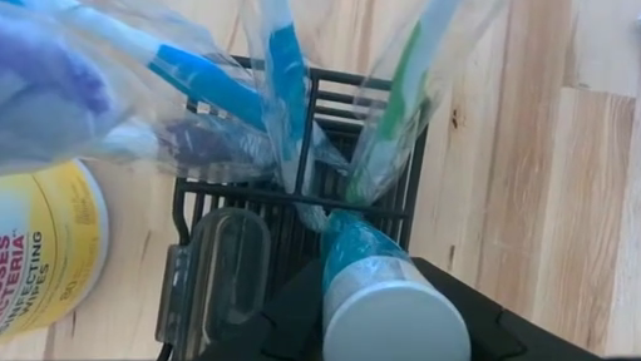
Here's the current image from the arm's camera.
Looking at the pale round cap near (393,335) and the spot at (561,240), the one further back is the spot at (561,240).
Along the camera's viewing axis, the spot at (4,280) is 148 mm out.
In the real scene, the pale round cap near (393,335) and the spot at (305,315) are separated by 17 mm, point to point.
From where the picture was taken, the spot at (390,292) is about 63 mm away.
